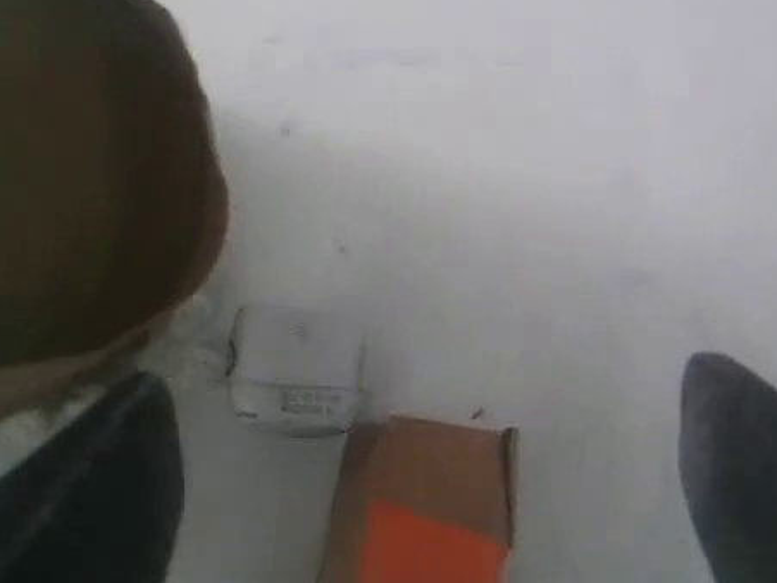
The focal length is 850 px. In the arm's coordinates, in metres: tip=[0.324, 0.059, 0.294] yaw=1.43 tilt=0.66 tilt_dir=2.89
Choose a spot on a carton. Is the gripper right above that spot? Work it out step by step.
Carton: at (295, 369)
Going straight down, the gripper lands at: (346, 454)
Offset right in the image: about -0.023 m
Offset up in the image: about 0.028 m
Image right, in the arm's axes = (cos(yaw), sin(yaw)) = (cos(1.43), sin(1.43)) = (0.140, 0.990)
Image up, in the arm's axes = (-sin(yaw), cos(yaw)) = (-0.990, 0.140)
Move = offset right * image right + offset up * image up = -0.023 * (0.140, 0.990) + 0.028 * (-0.990, 0.140) = (-0.031, -0.019) m
Goal = tip + move = (0.324, 0.059) + (-0.031, -0.019) = (0.293, 0.040) m
Distance to move = sqrt((-0.031)^2 + (-0.019)^2) = 0.036 m
Lined up (within 0.02 m)? 0.036 >= 0.02, so no
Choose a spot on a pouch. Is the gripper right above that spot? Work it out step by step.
Pouch: at (424, 552)
Going straight down, the gripper lands at: (346, 454)
Offset right in the image: about 0.020 m
Offset up in the image: about -0.029 m
Image right, in the arm's axes = (cos(yaw), sin(yaw)) = (cos(1.43), sin(1.43)) = (0.140, 0.990)
Image up, in the arm's axes = (-sin(yaw), cos(yaw)) = (-0.990, 0.140)
Move = offset right * image right + offset up * image up = 0.020 * (0.140, 0.990) + (-0.029) * (-0.990, 0.140) = (0.032, 0.016) m
Goal = tip + move = (0.324, 0.059) + (0.032, 0.016) = (0.356, 0.075) m
Distance to move = sqrt(0.032^2 + 0.016^2) = 0.036 m
Lined up (within 0.02 m)? 0.036 >= 0.02, so no
